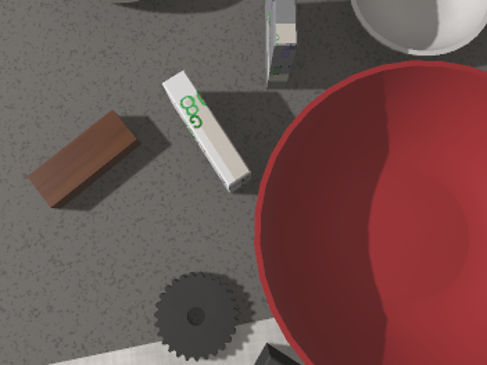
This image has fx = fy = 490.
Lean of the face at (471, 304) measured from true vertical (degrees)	56°
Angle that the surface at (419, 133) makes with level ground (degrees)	40°
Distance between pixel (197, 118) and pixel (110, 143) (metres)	0.059 m
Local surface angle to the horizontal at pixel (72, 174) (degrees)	0°
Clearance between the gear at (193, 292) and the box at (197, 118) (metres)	0.047 m
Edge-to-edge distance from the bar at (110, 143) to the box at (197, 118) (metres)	0.029 m
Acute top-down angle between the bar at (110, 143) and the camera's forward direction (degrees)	46°
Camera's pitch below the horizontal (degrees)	84°
